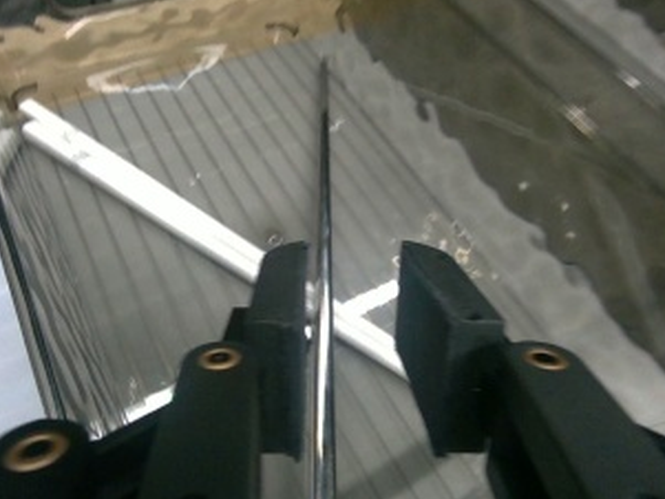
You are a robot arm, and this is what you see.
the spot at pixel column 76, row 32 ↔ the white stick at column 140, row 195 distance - 9.0cm
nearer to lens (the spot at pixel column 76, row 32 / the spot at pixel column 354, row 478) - the spot at pixel column 354, row 478
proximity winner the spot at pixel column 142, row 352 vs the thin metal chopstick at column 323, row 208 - the spot at pixel column 142, row 352
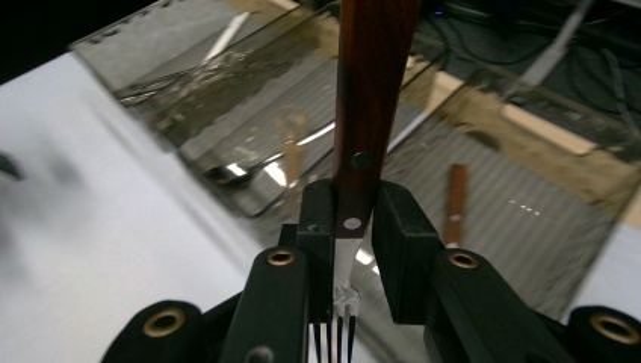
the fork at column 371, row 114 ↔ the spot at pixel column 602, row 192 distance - 33.5cm
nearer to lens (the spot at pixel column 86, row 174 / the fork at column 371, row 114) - the fork at column 371, row 114
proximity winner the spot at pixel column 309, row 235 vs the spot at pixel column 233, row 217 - the spot at pixel column 309, row 235
